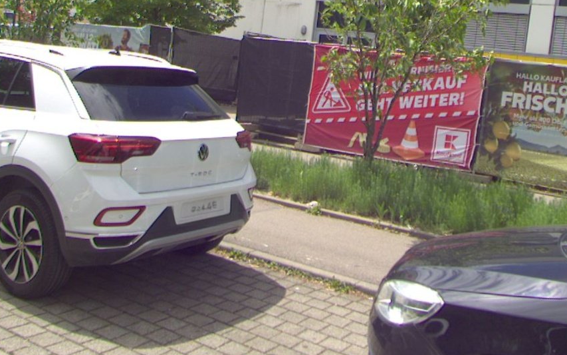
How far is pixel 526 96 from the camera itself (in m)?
11.1

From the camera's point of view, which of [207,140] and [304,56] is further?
[304,56]

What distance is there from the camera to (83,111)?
13.7ft

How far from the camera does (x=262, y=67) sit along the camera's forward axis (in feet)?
46.1

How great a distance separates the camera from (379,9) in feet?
22.9

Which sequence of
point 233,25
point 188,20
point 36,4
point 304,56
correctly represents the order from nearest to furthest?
1. point 36,4
2. point 304,56
3. point 188,20
4. point 233,25

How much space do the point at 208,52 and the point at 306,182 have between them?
11454 millimetres

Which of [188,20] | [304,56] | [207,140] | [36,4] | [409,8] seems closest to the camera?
[207,140]

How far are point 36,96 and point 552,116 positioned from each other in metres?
8.97

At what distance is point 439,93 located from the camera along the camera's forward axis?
1189 centimetres

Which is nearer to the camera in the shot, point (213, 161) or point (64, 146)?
point (64, 146)

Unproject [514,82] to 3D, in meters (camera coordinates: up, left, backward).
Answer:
(1.57, -3.97, -11.12)

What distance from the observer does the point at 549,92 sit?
10.9 metres

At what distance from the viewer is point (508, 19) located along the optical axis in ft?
64.5

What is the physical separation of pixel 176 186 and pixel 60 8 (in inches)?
375

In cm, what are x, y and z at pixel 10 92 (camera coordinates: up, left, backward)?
(55, 186, -444)

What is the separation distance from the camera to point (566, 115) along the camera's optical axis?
10714 mm

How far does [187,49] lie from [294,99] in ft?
17.3

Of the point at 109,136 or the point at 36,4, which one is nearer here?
the point at 109,136

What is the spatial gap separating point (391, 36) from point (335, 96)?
15.8ft

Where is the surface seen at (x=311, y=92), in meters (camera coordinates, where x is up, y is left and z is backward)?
(1.67, -0.57, -13.32)

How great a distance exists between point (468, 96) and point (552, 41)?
9.16 m

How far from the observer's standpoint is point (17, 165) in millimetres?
4148
